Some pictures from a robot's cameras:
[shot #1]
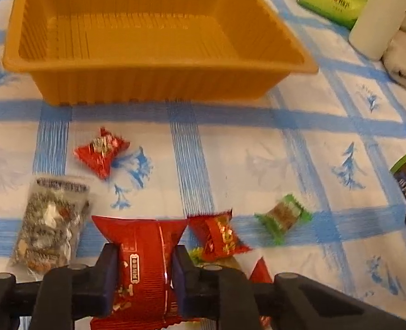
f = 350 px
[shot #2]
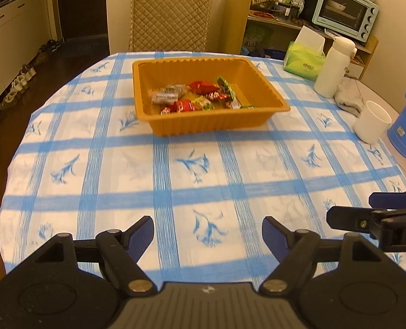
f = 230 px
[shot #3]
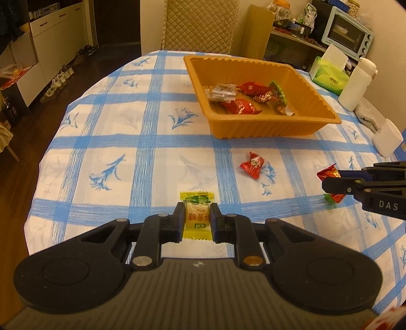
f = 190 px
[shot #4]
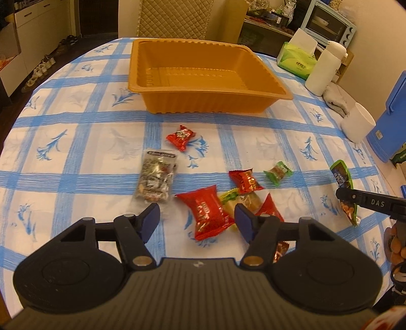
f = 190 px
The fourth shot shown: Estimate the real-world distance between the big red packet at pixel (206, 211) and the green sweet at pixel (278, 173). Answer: 13.0 centimeters
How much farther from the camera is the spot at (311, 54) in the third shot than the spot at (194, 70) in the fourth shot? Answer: 72.0 centimeters
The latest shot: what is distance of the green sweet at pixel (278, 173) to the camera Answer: 25.7 centimeters
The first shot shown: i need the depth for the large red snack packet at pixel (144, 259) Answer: 13.4 centimeters
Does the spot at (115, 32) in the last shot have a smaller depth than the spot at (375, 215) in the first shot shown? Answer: no
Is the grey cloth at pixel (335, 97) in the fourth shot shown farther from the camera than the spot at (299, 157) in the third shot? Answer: yes
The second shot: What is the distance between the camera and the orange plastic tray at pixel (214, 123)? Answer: 40.6 centimeters
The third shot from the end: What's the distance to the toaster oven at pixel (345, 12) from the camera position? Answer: 95.3 centimeters
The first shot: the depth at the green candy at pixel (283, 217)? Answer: 26.3 centimeters
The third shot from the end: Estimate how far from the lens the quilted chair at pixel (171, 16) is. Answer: 103.4 centimeters
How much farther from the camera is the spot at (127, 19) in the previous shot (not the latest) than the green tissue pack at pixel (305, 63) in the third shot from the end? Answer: 148.7 centimeters
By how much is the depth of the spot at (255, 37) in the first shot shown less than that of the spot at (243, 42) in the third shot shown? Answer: 76.9 centimeters
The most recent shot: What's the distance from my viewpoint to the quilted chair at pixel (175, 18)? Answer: 89.4 centimeters
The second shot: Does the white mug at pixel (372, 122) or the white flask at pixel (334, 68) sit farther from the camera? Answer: the white flask
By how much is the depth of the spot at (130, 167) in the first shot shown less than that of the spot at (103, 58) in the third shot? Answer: 185.7 centimeters
